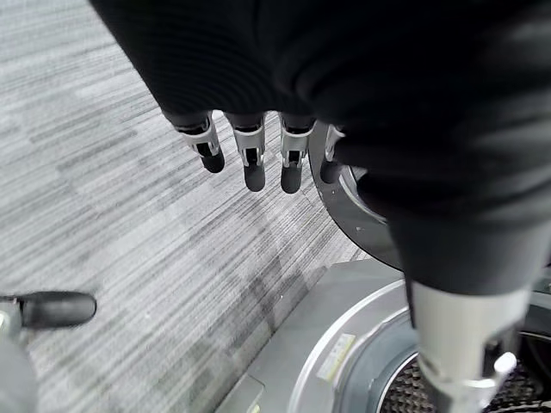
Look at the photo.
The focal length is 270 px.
From where the picture was taken, the spot at column 182, row 375 is about 51.8 cm away.
From where the picture was taken, the spot at column 88, row 21 is about 57.2 cm away.
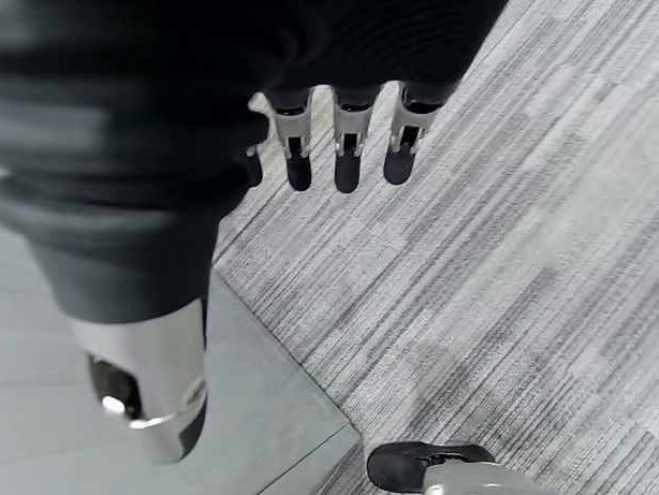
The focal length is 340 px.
From where the picture was taken, the spot at column 626, row 115 is about 56.9 cm away.
From where the picture was taken, the spot at column 94, row 222 is about 5.2 cm away.
